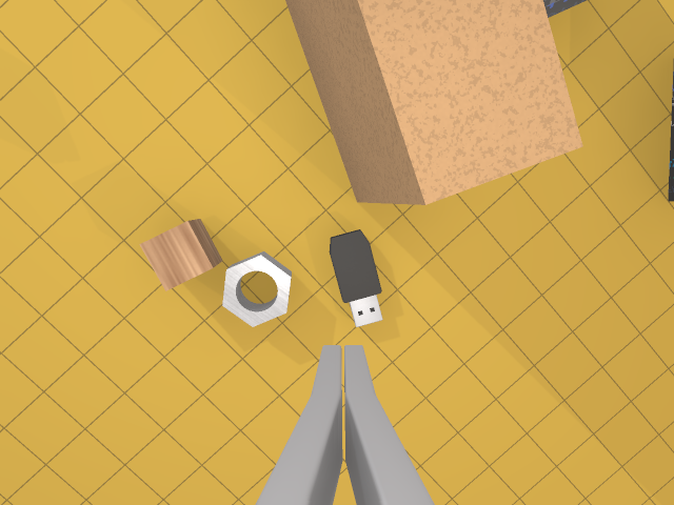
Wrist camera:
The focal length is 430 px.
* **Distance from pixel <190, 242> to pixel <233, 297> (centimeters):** 2.8
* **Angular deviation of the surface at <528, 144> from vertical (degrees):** 90
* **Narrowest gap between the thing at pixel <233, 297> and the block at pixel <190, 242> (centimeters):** 0.4
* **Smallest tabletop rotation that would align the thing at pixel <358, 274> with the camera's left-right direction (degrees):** 75
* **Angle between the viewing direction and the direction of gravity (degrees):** 8
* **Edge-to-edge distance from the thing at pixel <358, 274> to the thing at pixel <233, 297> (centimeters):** 1.8
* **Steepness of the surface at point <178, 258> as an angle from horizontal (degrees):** 0
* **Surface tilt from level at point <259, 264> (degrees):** 0
